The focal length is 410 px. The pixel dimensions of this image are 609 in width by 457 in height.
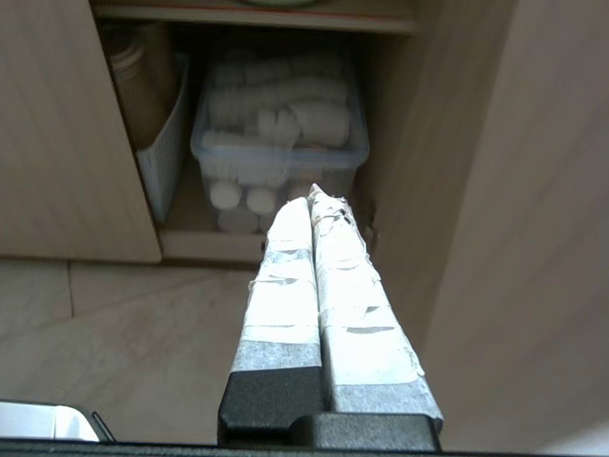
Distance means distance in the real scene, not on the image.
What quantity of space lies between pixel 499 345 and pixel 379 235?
33.1 cm

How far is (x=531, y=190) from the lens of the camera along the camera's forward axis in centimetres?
32.1

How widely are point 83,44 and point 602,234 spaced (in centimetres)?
51.6

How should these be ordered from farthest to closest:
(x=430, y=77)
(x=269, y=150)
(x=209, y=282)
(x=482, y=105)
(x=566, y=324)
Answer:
(x=209, y=282) → (x=269, y=150) → (x=430, y=77) → (x=482, y=105) → (x=566, y=324)

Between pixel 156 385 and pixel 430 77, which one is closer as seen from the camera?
pixel 430 77

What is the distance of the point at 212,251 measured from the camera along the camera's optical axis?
0.80 m

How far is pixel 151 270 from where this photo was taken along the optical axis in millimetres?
839

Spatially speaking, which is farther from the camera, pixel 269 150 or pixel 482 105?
pixel 269 150

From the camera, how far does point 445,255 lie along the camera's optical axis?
1.503 ft

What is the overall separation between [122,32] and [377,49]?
1.414 feet

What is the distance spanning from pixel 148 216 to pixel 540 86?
589 millimetres

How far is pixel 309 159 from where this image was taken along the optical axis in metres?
0.63

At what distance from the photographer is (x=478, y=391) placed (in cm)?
40.9

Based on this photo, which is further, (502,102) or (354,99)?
(354,99)

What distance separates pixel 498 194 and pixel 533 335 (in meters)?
0.12

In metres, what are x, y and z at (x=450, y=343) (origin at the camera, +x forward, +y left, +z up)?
(0.458, -0.159, -0.127)

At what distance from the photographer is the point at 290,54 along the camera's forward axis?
88.7 centimetres

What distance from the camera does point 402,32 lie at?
0.56 metres

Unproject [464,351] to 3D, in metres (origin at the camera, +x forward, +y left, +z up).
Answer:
(0.430, -0.164, -0.127)

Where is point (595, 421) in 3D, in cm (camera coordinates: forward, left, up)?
(27.9, -19.2, -12.7)

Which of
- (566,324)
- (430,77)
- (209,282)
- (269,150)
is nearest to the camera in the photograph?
(566,324)

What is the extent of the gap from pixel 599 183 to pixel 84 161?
0.59 metres

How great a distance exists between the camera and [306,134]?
734 millimetres
